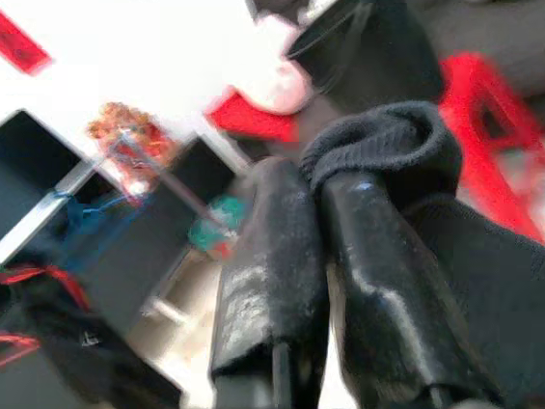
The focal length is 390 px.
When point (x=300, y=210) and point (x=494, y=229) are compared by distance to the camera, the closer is point (x=300, y=210).
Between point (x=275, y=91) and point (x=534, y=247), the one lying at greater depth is point (x=275, y=91).
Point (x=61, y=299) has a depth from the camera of 93 cm.
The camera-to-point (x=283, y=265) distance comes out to 6 cm.
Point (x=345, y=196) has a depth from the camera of 7 cm.
